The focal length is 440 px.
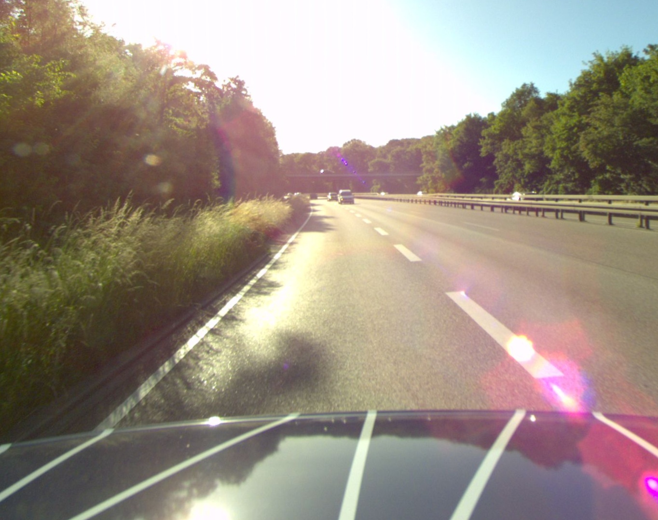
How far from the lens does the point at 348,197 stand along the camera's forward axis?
181ft

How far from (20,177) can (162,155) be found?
789 cm

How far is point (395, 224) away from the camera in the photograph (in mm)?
21482

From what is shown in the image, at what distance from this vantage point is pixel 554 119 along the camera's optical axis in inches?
2009

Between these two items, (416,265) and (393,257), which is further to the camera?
(393,257)

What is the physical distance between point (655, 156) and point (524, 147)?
27.4 metres

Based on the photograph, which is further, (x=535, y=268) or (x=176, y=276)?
(x=535, y=268)

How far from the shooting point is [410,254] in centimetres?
1158

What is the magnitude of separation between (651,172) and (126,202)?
3781 centimetres

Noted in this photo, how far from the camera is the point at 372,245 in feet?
44.6

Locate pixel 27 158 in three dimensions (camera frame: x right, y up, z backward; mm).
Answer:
(-6248, 2187, -9699)

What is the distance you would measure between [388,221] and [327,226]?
3.95m

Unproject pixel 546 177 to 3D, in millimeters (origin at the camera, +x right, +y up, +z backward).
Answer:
(27491, 10231, -51724)

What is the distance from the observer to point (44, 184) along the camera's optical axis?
422 inches

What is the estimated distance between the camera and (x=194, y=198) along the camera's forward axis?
21.9 m

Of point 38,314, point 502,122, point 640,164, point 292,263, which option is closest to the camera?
point 38,314

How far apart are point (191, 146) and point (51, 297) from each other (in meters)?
17.8

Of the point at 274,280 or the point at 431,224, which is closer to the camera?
the point at 274,280

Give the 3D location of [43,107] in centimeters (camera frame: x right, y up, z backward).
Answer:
(-661, 362, -1060)

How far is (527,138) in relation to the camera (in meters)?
56.9

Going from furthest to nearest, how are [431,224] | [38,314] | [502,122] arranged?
1. [502,122]
2. [431,224]
3. [38,314]

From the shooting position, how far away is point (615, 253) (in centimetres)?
996

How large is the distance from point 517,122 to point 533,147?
28.6 ft
